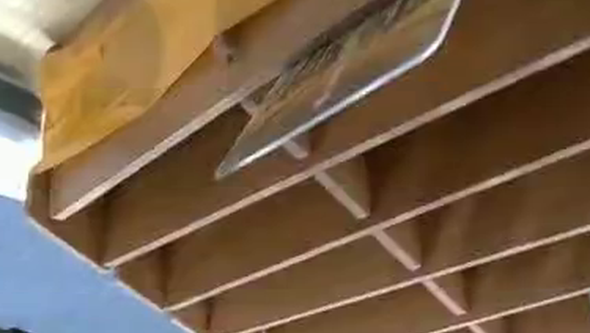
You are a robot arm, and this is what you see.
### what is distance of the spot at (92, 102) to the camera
8.9in

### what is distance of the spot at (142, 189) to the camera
9.3in

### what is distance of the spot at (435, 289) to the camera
8.0in

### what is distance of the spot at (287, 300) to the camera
9.3in

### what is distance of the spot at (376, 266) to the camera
8.4in

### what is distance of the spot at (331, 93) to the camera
4.8in

